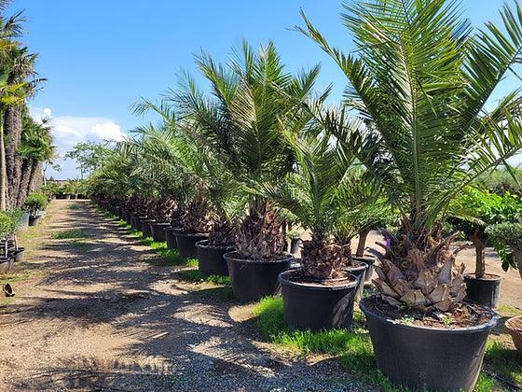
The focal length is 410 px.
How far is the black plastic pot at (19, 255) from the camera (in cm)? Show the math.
Edges: (19, 246), (19, 261)
Physical size ~ 33.1 cm
Apparent size = 261 - 246 = 15 px
Distance = focal length * physical size / apparent size = 410 * 33.1 / 15 = 904.7 cm
